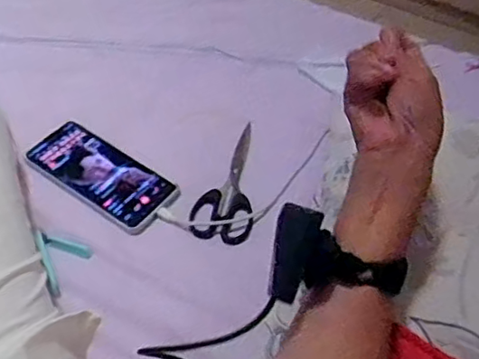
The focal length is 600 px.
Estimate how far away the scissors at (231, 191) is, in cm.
65.6
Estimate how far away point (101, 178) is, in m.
0.643
